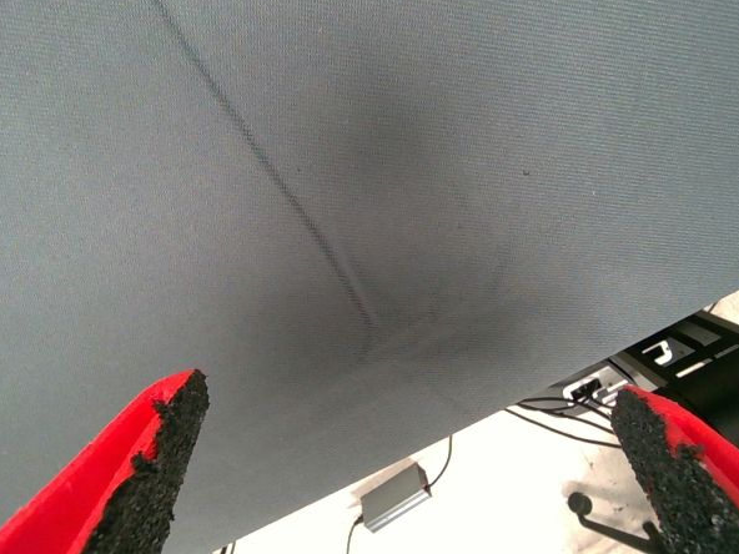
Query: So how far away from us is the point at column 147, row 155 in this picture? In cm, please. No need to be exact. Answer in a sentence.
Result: As far as I can tell, the point at column 147, row 155 is 14 cm from the camera.
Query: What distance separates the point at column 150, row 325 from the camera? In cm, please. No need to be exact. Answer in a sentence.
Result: The camera is separated from the point at column 150, row 325 by 17 cm.
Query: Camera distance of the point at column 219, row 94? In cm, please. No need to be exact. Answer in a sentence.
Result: The camera's distance to the point at column 219, row 94 comes out to 14 cm.
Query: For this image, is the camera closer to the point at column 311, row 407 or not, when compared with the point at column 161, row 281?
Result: No.
